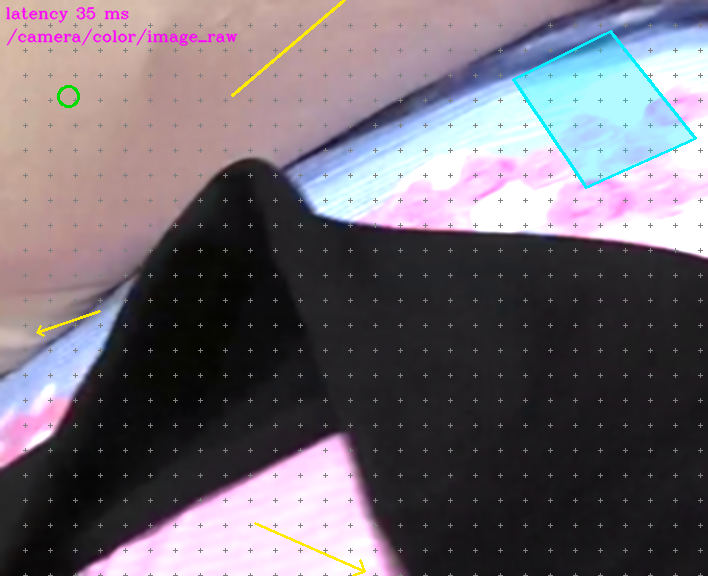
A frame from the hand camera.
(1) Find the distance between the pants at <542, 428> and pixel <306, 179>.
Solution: 0.292m.
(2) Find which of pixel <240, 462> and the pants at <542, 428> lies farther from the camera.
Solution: Pixel <240, 462>.
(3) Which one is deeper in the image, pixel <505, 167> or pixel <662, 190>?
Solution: Pixel <505, 167>.
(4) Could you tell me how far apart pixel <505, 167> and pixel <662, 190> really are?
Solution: 0.084m.
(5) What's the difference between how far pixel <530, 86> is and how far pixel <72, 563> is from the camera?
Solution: 0.058m.
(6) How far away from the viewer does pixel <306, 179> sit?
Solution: 0.413m.
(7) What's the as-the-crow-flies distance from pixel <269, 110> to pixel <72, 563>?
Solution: 0.264m.
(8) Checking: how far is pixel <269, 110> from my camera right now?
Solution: 0.379m.
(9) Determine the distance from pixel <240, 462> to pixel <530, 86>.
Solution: 0.236m.
